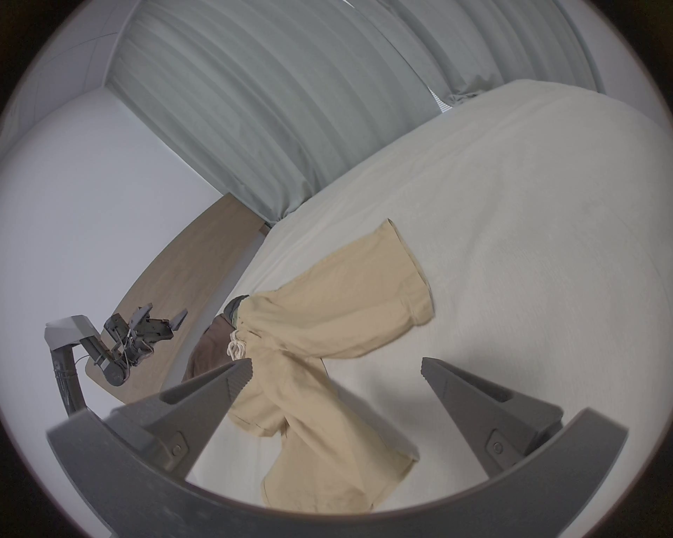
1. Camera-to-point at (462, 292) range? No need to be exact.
16 centimeters
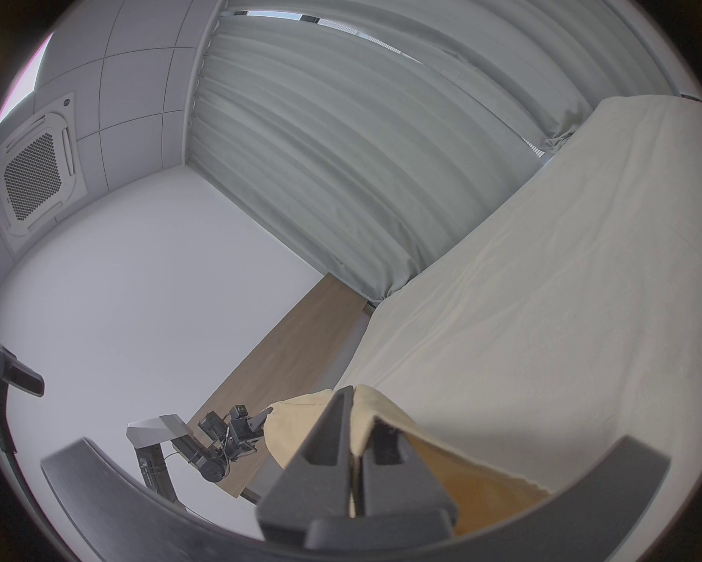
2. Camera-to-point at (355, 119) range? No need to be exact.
87 centimeters
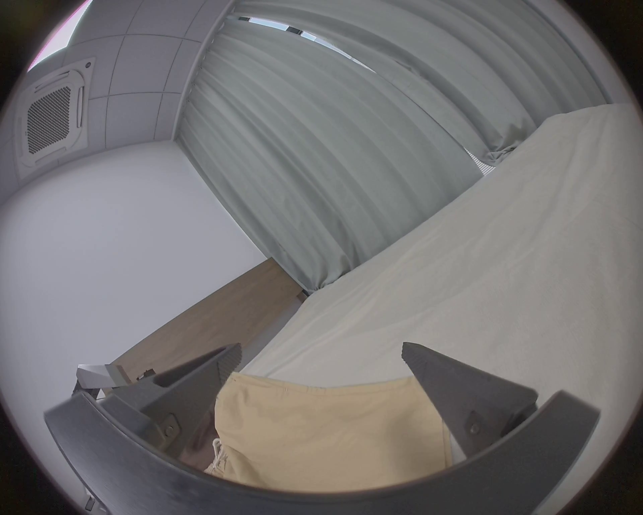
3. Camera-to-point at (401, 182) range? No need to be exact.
81 centimeters
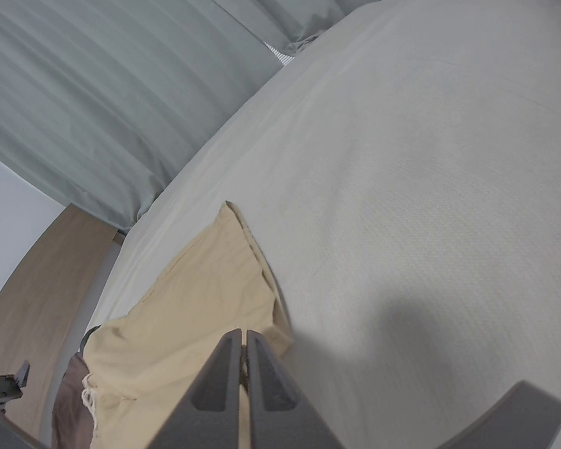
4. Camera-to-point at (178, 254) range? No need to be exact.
31 centimeters
